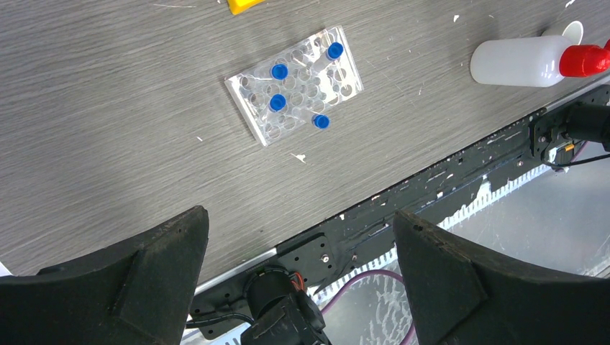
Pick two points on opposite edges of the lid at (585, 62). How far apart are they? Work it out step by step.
Actual size ≈ 3.3 cm
Opposite edges: (583, 45), (587, 76)
Apparent size = √((587 - 583)² + (76 - 45)²) = 31 px
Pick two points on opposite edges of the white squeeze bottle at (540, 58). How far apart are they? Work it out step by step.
Actual size ≈ 5.8 cm
Opposite edges: (540, 37), (540, 86)
Apparent size = 86 - 37 = 49 px
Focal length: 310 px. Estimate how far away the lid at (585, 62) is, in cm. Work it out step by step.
Depth = focal length × actual size / apparent size = 310 × 3.3 / 31 = 33.0 cm
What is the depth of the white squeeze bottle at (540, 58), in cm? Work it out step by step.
Depth = focal length × actual size / apparent size = 310 × 5.8 / 49 = 36.7 cm
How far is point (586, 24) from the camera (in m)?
0.511
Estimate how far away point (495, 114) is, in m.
0.495
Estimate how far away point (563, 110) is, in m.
0.539
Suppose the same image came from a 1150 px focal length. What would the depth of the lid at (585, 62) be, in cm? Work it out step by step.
Depth = focal length × actual size / apparent size = 1150 × 3.3 / 31 = 122.4 cm
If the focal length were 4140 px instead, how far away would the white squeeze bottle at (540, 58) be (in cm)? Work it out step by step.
Depth = focal length × actual size / apparent size = 4140 × 5.8 / 49 = 490.0 cm
